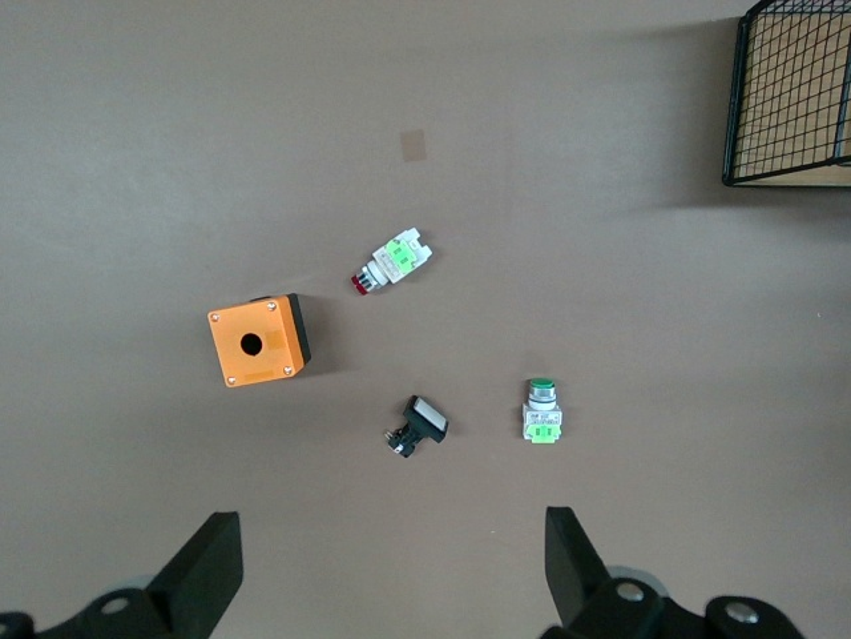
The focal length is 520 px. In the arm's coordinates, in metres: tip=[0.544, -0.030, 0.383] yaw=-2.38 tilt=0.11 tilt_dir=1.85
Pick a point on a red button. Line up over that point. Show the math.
Red button: pixel (387, 264)
Going straight down, the gripper lands at: (438, 316)
Gap right in the image ≈ -0.049 m
Gap up in the image ≈ 0.057 m
Image right, in the arm's axes = (cos(yaw), sin(yaw)) = (cos(-2.38), sin(-2.38)) = (-0.724, -0.690)
Image up, in the arm's axes = (-sin(yaw), cos(yaw)) = (0.690, -0.724)
Move = gap right × image right + gap up × image up = -0.049 × (-0.724, -0.690) + 0.057 × (0.690, -0.724) = (0.075, -0.007) m
Target = tip + move = (0.544, -0.030) + (0.075, -0.007) = (0.619, -0.037) m
Length of the move = √(0.075² + (-0.007)²) = 0.075 m
Lined up before moving (within 0.02 m)? 0.075 ≥ 0.02, so no
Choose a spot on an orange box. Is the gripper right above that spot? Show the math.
Orange box: pixel (258, 342)
Going straight down, the gripper lands at: (438, 316)
Gap right in the image ≈ -0.172 m
Gap up in the image ≈ -0.014 m
Image right, in the arm's axes = (cos(yaw), sin(yaw)) = (cos(-2.38), sin(-2.38)) = (-0.724, -0.690)
Image up, in the arm's axes = (-sin(yaw), cos(yaw)) = (0.690, -0.724)
Move = gap right × image right + gap up × image up = -0.172 × (-0.724, -0.690) + (-0.014) × (0.690, -0.724) = (0.115, 0.129) m
Target = tip + move = (0.544, -0.030) + (0.115, 0.129) = (0.659, 0.099) m
Length of the move = √(0.115² + 0.129²) = 0.173 m
Lined up (within 0.02 m)? 0.173 ≥ 0.02, so no
